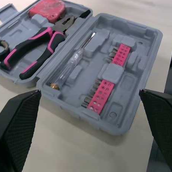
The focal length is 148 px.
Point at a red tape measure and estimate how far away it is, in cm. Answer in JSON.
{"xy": [48, 9], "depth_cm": 27.7}
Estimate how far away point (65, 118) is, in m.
0.17
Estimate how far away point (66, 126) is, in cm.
16.8
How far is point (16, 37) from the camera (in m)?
0.25
